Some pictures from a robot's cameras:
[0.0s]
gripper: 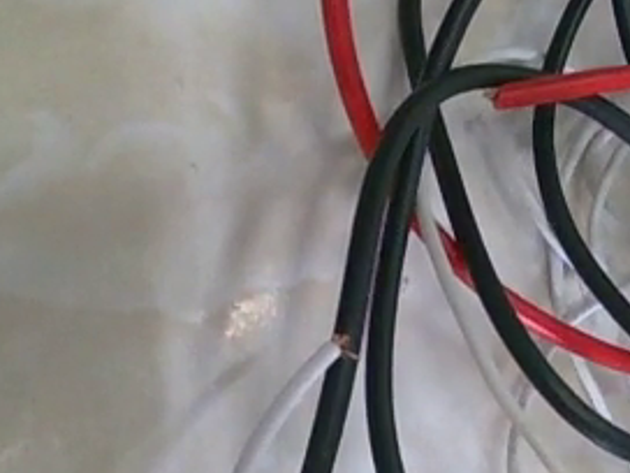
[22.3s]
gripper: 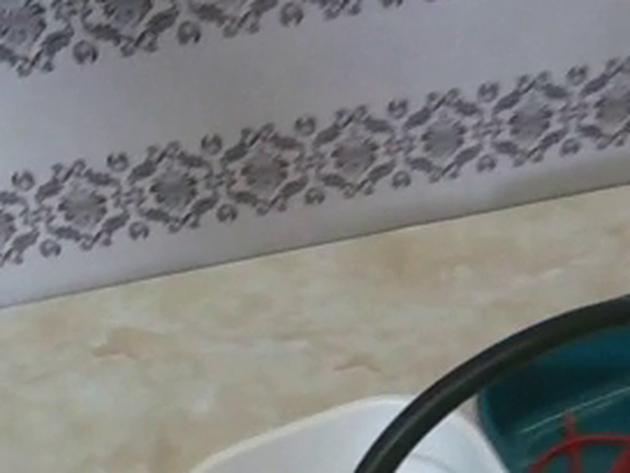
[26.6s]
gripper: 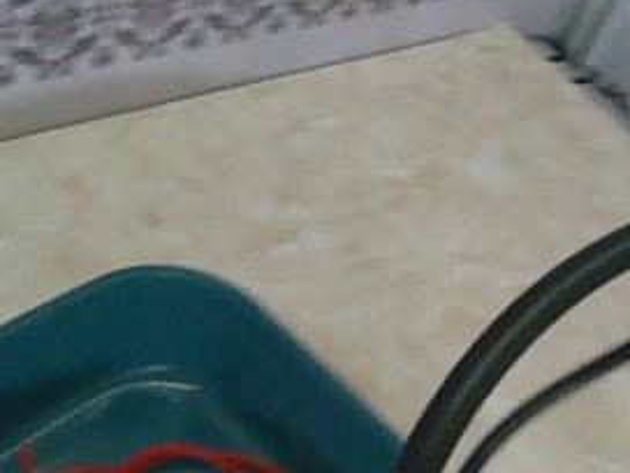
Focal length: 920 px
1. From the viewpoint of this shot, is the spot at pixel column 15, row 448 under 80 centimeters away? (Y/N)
Y
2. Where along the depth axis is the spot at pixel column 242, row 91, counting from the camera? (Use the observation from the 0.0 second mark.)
12.3 centimeters
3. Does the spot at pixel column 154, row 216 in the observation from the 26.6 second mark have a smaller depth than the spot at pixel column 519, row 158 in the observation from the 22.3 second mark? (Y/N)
Y
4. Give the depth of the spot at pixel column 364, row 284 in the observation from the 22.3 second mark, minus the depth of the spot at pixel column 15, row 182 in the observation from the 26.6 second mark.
12.1 centimeters
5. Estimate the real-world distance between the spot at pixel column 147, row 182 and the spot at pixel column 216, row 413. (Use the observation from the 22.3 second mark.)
15.5 centimeters
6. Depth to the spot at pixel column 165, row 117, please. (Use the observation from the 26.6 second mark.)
55.9 centimeters
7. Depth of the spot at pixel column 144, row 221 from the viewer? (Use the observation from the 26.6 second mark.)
49.4 centimeters
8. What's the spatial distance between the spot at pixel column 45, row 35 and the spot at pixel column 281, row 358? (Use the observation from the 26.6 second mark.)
22.5 centimeters
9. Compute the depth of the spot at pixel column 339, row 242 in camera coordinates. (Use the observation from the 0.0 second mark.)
12.4 centimeters
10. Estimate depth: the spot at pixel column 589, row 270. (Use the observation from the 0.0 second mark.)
12.8 centimeters
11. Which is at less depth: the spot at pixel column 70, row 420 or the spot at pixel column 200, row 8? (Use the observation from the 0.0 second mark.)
the spot at pixel column 70, row 420
